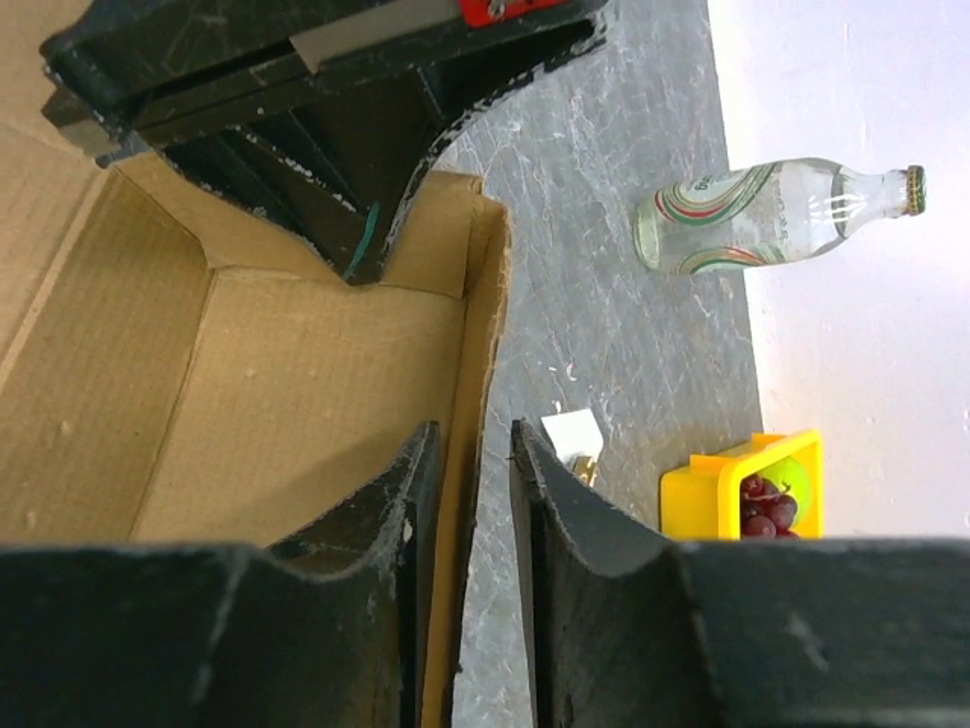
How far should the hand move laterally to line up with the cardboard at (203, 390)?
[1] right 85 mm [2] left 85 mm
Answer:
[2] left 85 mm
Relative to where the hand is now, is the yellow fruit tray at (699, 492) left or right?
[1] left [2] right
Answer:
[2] right
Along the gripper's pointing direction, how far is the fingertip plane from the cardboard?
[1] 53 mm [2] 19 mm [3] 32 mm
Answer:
[3] 32 mm
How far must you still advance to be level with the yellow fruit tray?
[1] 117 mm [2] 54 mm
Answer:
[1] 117 mm
